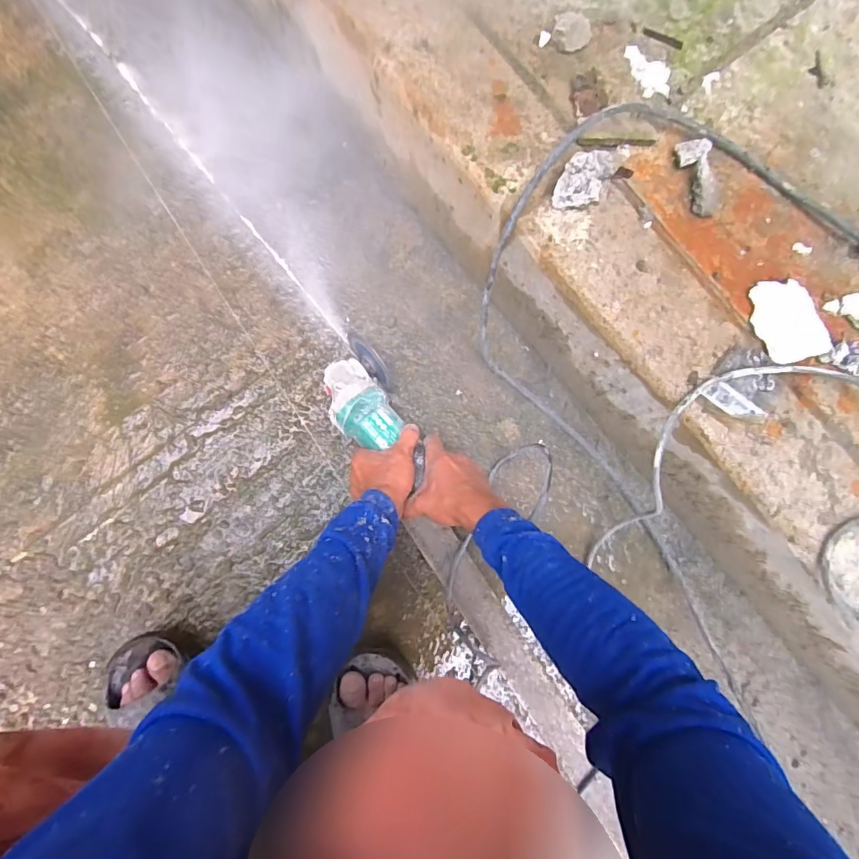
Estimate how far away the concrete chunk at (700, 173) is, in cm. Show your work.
Opposite edges: (691, 139), (703, 218)
Real span ≈ 8.8 cm
Span in pixels = √((703 - 691)² + (218 - 139)²) = 80 px
Focal length ≈ 470 px
Distance from the camera = focal length · real span / span in pixels = 470 · 8.8 / 80 = 51.7 cm
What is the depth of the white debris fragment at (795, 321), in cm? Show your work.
Opposite edges: (763, 280), (804, 360)
Real span ≈ 9.7 cm
Span in pixels = √((804 - 763)² + (360 - 280)²) = 90 px
Distance from the camera = focal length · real span / span in pixels = 470 · 9.7 / 90 = 50.7 cm
